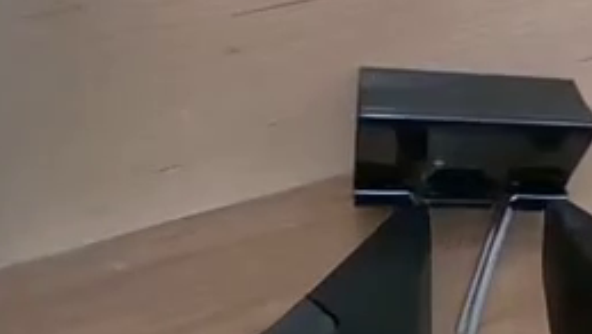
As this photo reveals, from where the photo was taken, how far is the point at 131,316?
125 mm

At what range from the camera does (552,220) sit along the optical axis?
96 mm

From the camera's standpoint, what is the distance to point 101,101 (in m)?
0.112

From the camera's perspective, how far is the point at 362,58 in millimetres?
107

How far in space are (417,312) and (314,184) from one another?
4.0 centimetres

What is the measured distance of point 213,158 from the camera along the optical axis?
11.4 centimetres

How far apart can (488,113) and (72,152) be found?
0.199 ft

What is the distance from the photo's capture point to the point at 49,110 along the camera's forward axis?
0.372 ft

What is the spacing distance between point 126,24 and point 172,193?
0.085 feet

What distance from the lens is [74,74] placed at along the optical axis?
11.1 cm

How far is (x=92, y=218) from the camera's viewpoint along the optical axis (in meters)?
0.119

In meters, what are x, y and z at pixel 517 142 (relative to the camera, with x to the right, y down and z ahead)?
(0.031, -0.003, 0.100)

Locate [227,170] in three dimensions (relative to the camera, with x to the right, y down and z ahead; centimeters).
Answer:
(-1.0, 0.0, 11.5)

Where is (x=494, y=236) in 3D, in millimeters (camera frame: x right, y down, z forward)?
(32, 11, 115)

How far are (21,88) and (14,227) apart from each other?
2.2cm

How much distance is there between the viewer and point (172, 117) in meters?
0.113
